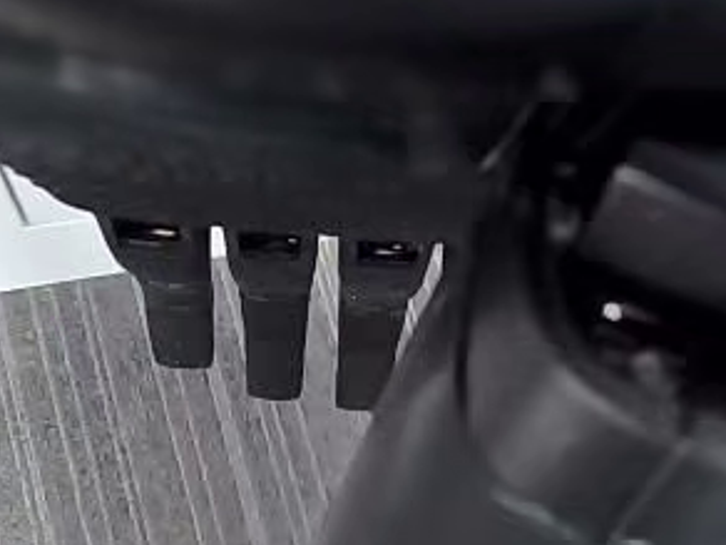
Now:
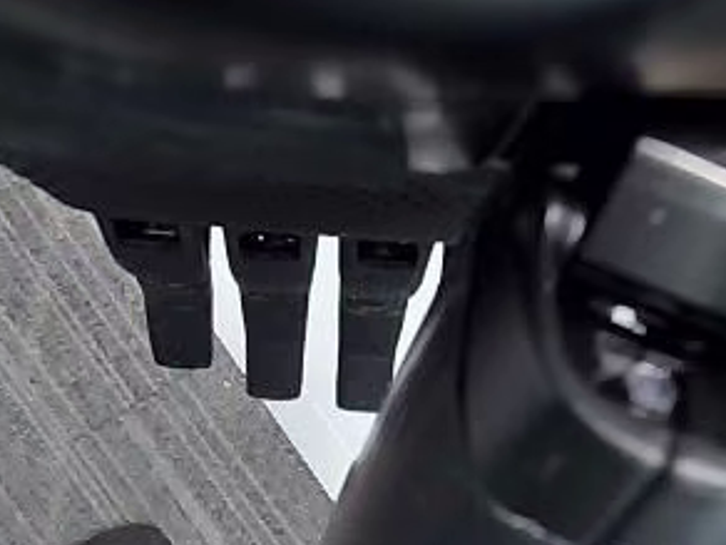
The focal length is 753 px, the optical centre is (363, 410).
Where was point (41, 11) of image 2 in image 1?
on the gripper
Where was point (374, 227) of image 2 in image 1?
on the gripper
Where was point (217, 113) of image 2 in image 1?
on the gripper
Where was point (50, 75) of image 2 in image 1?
on the gripper
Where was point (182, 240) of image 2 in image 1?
on the gripper
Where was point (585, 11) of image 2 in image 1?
on the gripper
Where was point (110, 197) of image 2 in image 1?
on the gripper
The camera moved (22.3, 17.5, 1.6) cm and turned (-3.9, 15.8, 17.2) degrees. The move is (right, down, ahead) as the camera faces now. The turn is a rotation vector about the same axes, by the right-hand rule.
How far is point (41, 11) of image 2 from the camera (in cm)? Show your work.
Same point in image 1: it moves with the camera, so can't triangulate
Depth ≈ 4.8 cm
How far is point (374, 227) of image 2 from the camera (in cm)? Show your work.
Same point in image 1: it moves with the camera, so can't triangulate
Depth ≈ 8.5 cm
